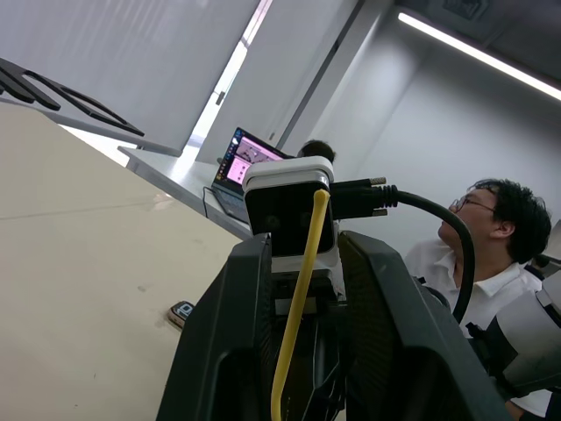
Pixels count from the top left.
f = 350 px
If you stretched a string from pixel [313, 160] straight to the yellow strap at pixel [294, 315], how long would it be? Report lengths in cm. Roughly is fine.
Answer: 9
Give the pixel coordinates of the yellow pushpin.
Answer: not found
